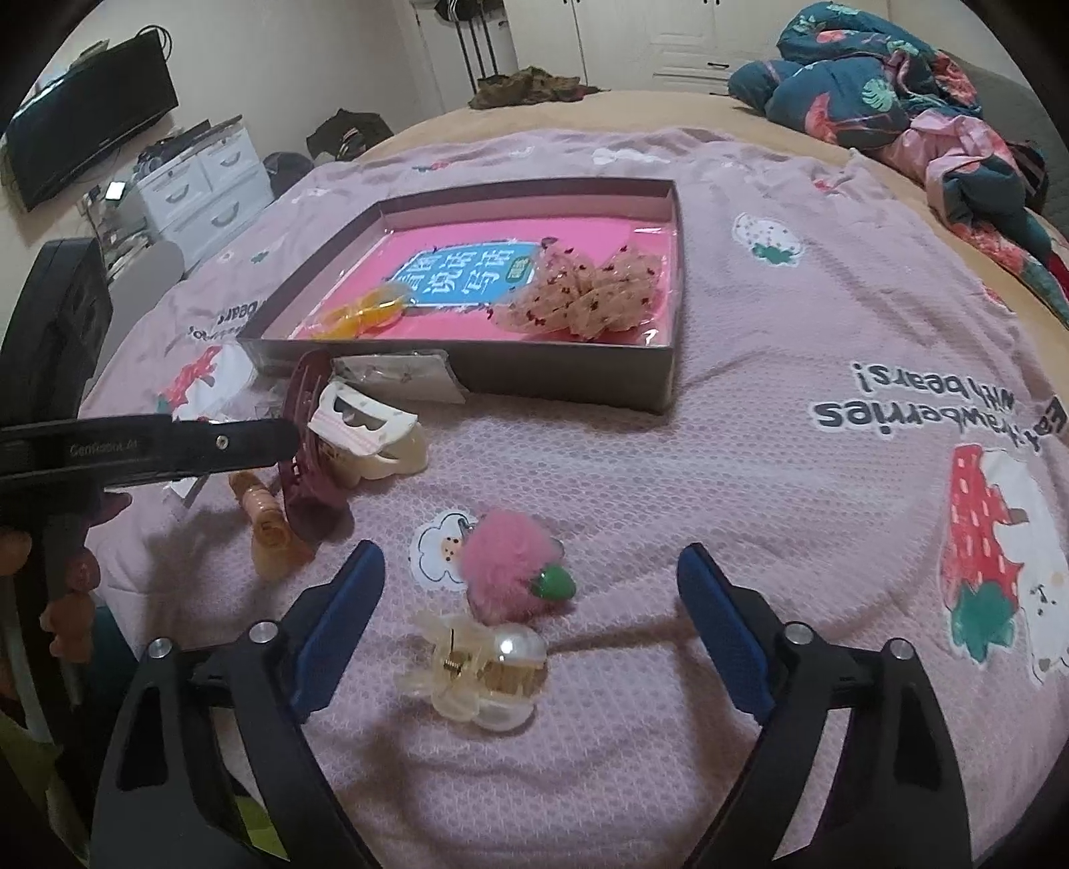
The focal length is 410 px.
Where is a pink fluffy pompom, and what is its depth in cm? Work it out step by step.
Position in the image: (506, 550)
Edges: (503, 509), (518, 621)
Apparent size = sqrt((518 - 503)**2 + (621 - 509)**2) = 113 px
Real size ~ 3.8 cm
Distance = focal length * real size / apparent size = 410 * 3.8 / 113 = 13.8 cm
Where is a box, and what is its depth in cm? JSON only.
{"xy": [621, 369], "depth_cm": 17.6}
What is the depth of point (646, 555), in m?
0.142
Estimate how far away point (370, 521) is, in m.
0.176
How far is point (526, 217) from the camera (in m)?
0.346
